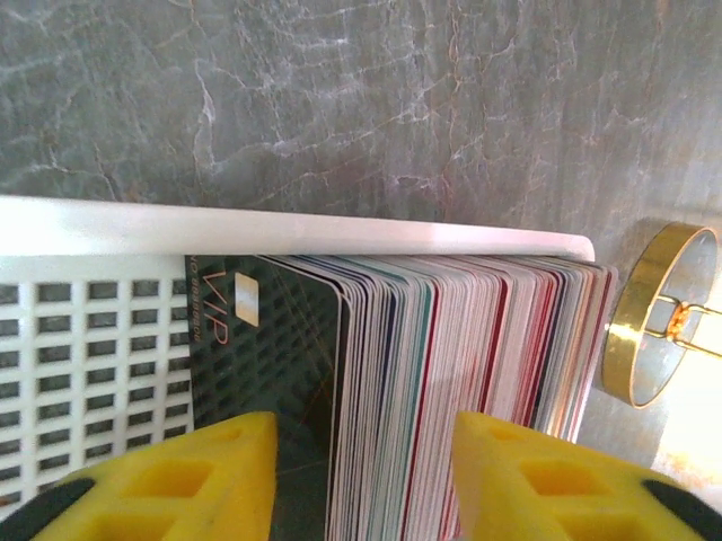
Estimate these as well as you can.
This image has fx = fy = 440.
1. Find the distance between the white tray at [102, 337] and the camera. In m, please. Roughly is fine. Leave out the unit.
0.11
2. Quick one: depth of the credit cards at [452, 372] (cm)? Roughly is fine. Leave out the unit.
11
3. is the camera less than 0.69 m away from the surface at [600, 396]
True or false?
True.
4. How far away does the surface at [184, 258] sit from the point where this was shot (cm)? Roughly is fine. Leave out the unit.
11
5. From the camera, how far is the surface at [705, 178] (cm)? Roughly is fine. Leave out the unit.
36
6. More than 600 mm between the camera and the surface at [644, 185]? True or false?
False.
